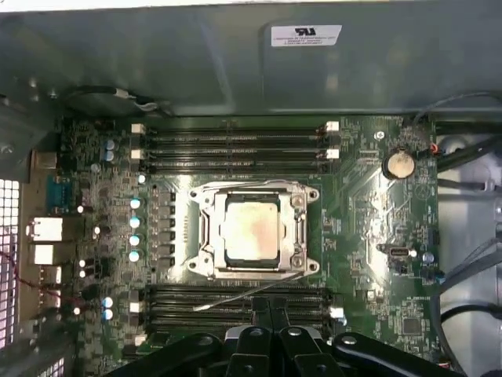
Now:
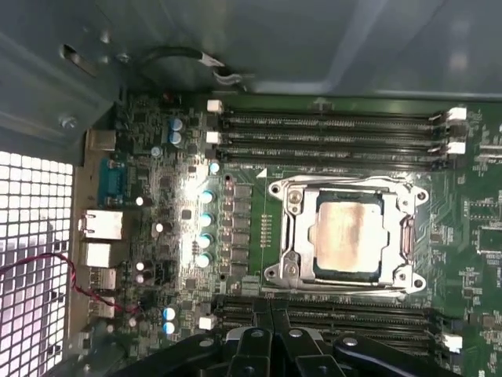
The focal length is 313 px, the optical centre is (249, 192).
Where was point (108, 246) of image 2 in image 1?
[51, 247]
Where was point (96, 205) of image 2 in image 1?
[44, 214]
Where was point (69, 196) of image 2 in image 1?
[16, 207]
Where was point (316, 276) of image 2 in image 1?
[227, 265]
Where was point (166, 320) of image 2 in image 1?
[106, 308]
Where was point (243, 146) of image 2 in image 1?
[167, 160]
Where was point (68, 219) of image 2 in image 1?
[16, 226]
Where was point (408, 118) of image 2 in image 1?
[298, 131]
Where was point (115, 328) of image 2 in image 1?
[64, 317]
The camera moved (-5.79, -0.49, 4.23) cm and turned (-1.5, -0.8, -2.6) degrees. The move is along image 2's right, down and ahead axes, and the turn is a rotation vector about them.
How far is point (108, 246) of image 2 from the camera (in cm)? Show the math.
In image 1: (51, 247)
Lens distortion: small
Without the rotation = (51, 247) rotated by (1.5, 0.8, 2.6) degrees = (56, 229)
Disparity in x = 56 − 108 = -52 px
Pixels from centre = 56 − 249 = -193 px
Depth = (focal length × move right − pixels from centre × move ahead) ÷ disparity = (313 × (-5.79) − (-193) × 4.23) ÷ (-52) = (-1812.27 − (-816.39)) ÷ (-52) = -995.88 ÷ (-52) = 19.2 cm
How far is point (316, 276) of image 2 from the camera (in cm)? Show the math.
In image 1: (227, 265)
Lens distortion: small
Without the rotation = (227, 265) rotated by (1.5, 0.8, 2.6) degrees = (228, 255)
Disparity in x = 228 − 316 = -88 px
Pixels from centre = 228 − 249 = -21 px
Depth = (focal length × move right − pixels from centre × move ahead) ÷ disparity = (313 × (-5.79) − (-21) × 4.23) ÷ (-88) = (-1812.27 − (-88.83)) ÷ (-88) = -1723.44 ÷ (-88) = 19.6 cm
